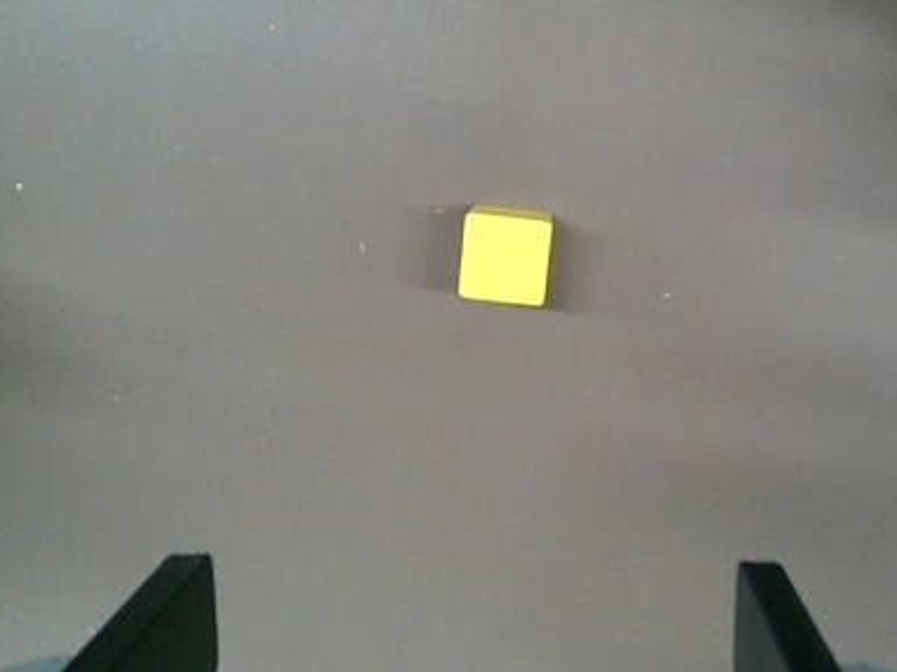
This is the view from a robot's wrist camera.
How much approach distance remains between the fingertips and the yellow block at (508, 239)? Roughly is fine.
35 cm.
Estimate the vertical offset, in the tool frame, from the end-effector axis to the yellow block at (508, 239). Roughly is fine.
3 cm up.
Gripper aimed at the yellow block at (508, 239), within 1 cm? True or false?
False.
